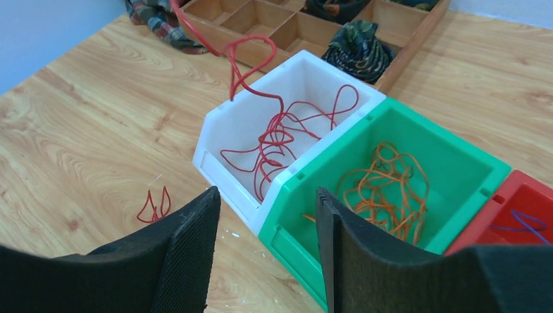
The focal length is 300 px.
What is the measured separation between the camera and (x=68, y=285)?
0.05m

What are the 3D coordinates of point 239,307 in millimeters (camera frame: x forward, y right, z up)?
(279, -34, -140)

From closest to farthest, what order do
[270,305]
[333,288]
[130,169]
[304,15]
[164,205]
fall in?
[333,288] < [270,305] < [164,205] < [130,169] < [304,15]

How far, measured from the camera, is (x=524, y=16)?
0.44 meters

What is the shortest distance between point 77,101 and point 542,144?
2.103 ft

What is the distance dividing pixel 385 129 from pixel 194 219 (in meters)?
0.25

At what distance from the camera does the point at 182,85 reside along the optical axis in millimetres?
475

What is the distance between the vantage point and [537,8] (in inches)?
16.71

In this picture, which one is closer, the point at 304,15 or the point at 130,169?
the point at 130,169

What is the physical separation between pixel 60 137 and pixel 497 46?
64.9 centimetres

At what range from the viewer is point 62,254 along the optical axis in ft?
1.10

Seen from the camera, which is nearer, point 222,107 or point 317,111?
point 222,107

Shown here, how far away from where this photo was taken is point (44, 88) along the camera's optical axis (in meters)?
0.52

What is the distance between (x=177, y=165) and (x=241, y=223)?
0.12 m

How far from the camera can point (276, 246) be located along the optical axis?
26.9 cm

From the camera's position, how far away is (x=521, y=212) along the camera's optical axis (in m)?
0.22

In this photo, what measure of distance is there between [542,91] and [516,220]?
0.746 ft

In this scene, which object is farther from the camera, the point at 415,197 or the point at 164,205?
the point at 164,205

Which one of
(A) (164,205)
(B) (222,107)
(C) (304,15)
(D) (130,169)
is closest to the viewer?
(B) (222,107)

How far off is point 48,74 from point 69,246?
0.37 meters

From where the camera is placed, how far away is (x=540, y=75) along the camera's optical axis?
15.14 inches

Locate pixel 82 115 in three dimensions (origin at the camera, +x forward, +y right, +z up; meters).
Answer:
(0.467, -0.300, 0.063)

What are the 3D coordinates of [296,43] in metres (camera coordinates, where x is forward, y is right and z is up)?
(0.477, 0.031, 0.179)
